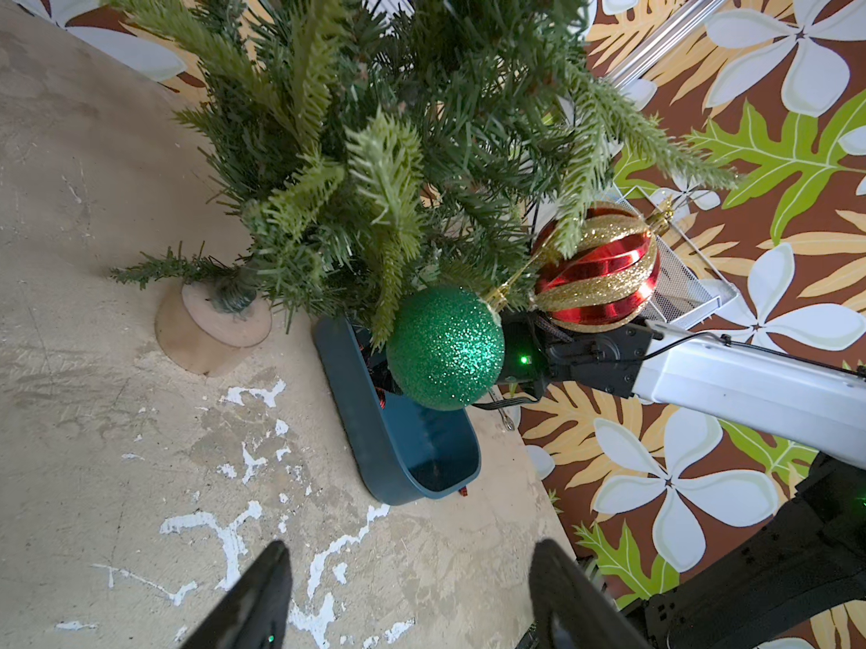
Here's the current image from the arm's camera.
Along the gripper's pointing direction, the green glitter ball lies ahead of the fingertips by 8.8 centimetres.
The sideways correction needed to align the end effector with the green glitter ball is 1.3 centimetres to the right.
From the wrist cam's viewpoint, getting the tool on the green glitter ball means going up.
